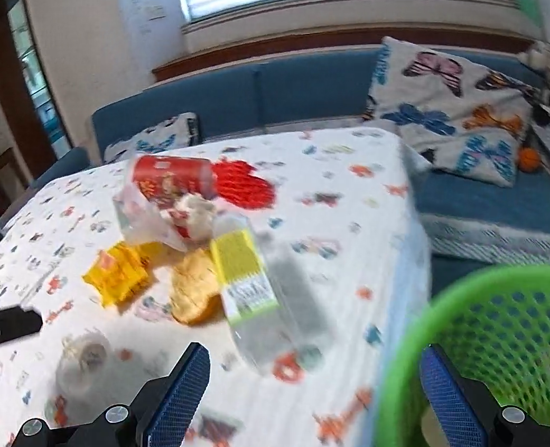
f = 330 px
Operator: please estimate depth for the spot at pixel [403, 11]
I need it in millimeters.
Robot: 1455 mm.
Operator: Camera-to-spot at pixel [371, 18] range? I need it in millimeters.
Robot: 1544 mm.
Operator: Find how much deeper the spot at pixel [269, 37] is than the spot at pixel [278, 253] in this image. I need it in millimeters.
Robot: 1160 mm.
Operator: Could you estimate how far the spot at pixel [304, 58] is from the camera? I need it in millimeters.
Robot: 1167 mm.
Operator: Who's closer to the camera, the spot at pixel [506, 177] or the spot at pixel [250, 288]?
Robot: The spot at pixel [250, 288].
